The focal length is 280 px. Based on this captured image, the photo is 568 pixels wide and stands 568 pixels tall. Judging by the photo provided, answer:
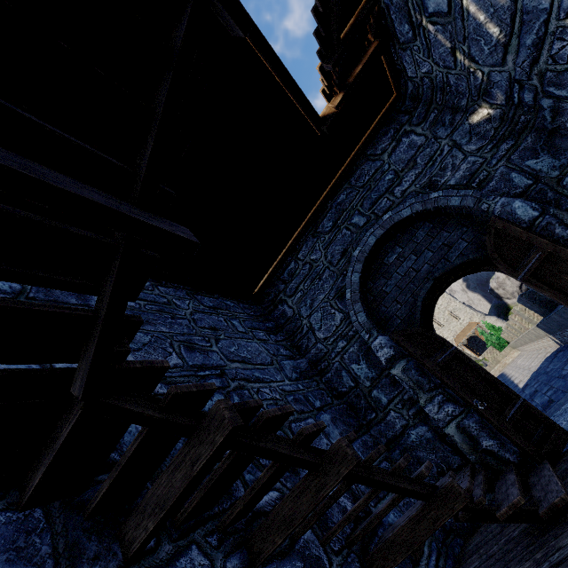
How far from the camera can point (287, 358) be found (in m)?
5.93

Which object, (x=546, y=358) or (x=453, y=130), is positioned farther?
(x=546, y=358)

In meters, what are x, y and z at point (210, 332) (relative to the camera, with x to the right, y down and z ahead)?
(-1.27, 0.84, 4.93)

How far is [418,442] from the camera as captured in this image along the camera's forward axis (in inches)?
190

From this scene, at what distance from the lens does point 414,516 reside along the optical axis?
2801 mm

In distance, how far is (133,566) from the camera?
6.11 feet

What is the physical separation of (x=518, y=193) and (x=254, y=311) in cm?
564

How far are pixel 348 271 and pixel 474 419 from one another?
3314 millimetres

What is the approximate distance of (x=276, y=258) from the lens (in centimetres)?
724

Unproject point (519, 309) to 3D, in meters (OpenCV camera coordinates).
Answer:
(10.02, 1.08, 12.08)

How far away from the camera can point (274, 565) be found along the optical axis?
2.39 meters

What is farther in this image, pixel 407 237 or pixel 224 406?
pixel 407 237

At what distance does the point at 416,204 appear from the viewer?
5586mm

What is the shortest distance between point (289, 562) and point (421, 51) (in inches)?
291

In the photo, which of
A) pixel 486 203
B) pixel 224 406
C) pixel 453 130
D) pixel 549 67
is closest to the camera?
pixel 224 406

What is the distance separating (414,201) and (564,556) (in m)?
5.09

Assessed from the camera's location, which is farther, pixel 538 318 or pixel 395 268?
pixel 538 318

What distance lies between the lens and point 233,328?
557 cm

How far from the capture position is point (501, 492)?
3.41m

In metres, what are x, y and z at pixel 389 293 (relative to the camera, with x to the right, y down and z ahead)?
(2.23, 0.20, 6.02)

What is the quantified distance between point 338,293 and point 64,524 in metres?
5.32

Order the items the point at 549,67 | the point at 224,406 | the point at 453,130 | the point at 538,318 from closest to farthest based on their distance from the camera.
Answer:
the point at 224,406, the point at 549,67, the point at 453,130, the point at 538,318

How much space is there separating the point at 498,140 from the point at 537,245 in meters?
2.13
